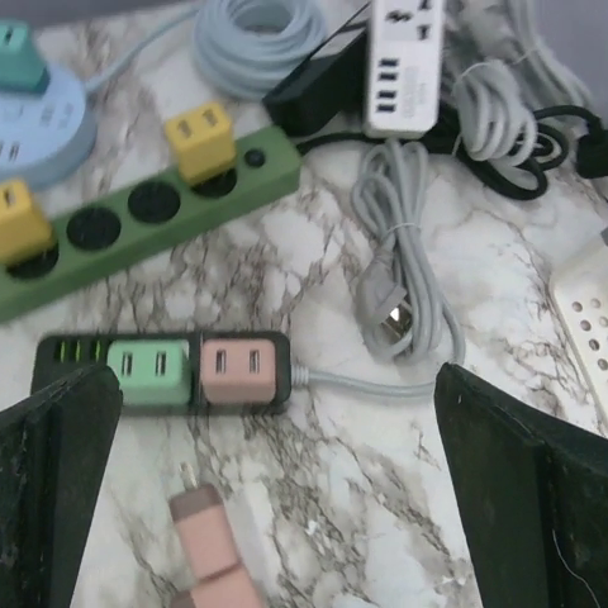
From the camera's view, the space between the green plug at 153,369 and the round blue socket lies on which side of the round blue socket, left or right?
right
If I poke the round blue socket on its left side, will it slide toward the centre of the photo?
yes
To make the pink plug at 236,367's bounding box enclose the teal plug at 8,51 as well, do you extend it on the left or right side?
left
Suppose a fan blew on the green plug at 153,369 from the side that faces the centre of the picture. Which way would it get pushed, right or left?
left
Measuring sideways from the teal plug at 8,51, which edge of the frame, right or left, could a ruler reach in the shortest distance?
left
